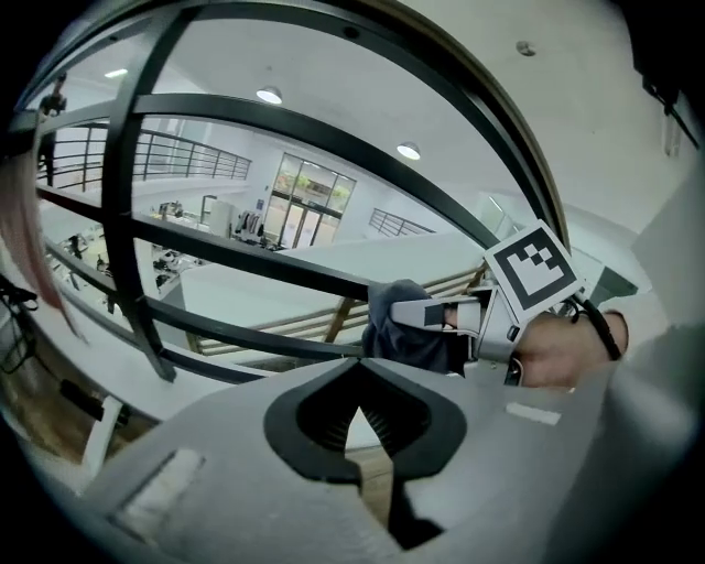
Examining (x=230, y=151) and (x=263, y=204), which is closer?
(x=230, y=151)

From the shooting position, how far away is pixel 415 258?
2.034 meters

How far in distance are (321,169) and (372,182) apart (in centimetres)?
240.5

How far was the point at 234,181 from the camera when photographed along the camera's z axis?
4.646m

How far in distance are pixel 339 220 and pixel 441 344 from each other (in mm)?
8186

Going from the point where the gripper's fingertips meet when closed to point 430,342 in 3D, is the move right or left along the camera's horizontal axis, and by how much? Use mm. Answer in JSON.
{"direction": "right", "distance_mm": 75}

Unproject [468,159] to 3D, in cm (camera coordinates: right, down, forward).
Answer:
(242.5, -262.2, 275.0)

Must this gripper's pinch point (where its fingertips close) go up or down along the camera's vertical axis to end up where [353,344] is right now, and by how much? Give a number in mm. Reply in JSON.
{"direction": "down", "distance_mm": 916}

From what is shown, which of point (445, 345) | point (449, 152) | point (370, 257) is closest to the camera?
point (445, 345)

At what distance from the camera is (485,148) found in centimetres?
232.0

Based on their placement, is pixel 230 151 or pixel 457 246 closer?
pixel 457 246

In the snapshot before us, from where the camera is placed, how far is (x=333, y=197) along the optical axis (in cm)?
721.0

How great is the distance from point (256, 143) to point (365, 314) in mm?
7868

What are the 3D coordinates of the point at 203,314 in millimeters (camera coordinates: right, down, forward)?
(-2105, 482, 1776)

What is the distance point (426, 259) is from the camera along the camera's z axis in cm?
207.5

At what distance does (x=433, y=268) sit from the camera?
2160 mm

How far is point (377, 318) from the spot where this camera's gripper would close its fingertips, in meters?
0.100

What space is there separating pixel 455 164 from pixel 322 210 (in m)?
5.832

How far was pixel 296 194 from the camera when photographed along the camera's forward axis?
6.781m

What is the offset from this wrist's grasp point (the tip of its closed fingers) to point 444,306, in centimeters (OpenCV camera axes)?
(8.0, -2.6, 4.5)

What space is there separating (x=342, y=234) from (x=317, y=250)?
6.571 meters

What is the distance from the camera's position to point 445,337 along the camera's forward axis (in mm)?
169

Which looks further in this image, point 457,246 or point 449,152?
point 449,152

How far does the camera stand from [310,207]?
720.0cm

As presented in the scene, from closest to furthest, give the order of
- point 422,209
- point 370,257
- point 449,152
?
point 370,257, point 449,152, point 422,209

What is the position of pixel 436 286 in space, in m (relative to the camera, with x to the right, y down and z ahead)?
(1.172, 0.112, 2.316)

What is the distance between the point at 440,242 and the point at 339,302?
1499 mm
